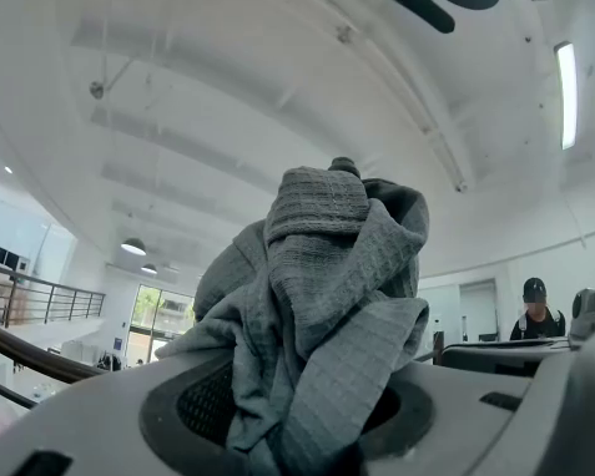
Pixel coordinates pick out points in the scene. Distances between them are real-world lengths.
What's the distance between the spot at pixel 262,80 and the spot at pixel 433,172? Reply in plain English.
The distance is about 266cm.
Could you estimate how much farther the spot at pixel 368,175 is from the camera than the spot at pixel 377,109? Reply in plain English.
105cm behind.
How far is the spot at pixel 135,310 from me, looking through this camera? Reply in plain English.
Looks like 477cm.
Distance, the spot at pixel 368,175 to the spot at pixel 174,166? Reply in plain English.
My estimate is 342cm.
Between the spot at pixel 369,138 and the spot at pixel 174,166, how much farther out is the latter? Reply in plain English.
The spot at pixel 174,166 is farther by 66cm.
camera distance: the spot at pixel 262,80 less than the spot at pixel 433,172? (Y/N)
Y.
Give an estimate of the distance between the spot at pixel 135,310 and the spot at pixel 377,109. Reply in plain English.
Around 801cm, point to point.
